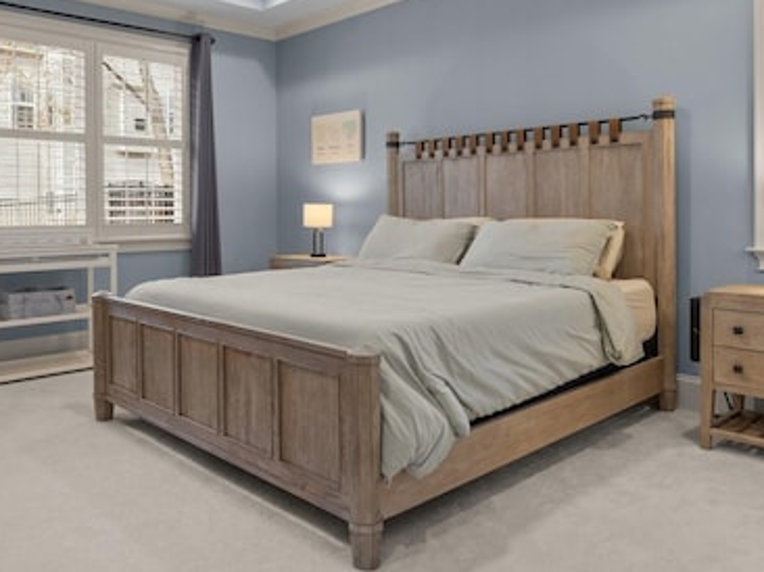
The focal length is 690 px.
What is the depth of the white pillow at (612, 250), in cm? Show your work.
Edge pixels: (618, 221), (604, 279)
Real size ≈ 30.9 cm
Size in the image = √((618 - 604)² + (279 - 221)²) = 60 px
Depth = focal length × real size / size in the image = 690 × 30.9 / 60 = 355.4 cm
